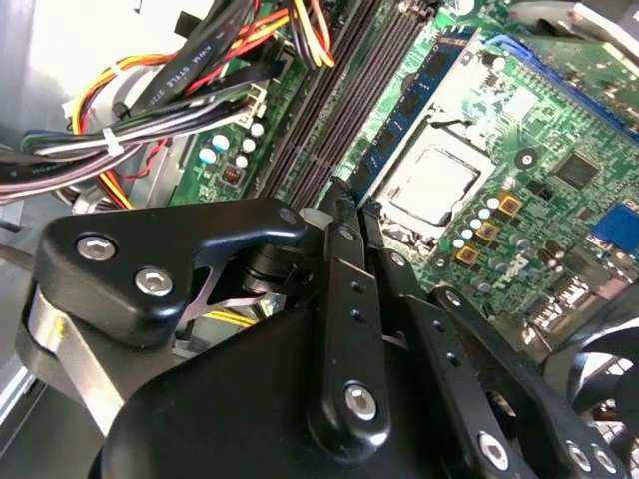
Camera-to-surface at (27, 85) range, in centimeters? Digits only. 19.6
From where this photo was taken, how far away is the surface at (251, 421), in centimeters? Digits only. 6.0
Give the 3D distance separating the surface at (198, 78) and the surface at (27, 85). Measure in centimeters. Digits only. 12.7
